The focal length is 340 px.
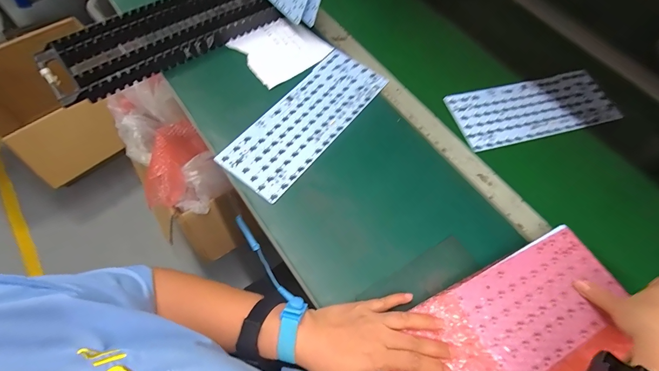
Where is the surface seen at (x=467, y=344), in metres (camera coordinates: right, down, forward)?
(0.159, 0.183, 0.390)

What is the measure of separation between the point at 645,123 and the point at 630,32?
0.29 meters

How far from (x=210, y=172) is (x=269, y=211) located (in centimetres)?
46.2

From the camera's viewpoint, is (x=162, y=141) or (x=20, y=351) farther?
(x=162, y=141)

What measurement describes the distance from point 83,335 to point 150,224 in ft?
3.73

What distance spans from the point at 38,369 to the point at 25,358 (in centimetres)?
1.1

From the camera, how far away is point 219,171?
87.2 centimetres

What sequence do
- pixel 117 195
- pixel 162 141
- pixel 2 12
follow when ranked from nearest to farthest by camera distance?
pixel 162 141 → pixel 117 195 → pixel 2 12

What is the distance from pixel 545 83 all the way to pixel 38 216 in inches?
58.82

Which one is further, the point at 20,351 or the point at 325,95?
the point at 325,95

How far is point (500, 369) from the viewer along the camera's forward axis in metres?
0.38

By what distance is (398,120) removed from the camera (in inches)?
22.60

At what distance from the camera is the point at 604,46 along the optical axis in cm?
109.2

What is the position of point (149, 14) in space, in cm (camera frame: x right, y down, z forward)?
(-33.0, -31.3, 62.1)

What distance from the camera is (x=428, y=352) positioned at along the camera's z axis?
374 mm

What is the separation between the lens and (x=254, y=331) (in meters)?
0.38

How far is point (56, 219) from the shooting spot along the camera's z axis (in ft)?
3.74

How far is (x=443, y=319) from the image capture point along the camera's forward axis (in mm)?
401

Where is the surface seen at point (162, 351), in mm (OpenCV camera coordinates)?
(-128, 127, 259)

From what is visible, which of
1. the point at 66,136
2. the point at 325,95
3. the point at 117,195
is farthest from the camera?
the point at 117,195

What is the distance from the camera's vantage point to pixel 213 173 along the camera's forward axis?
875 mm

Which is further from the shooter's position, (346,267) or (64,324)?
(346,267)

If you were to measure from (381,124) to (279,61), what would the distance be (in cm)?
22.1
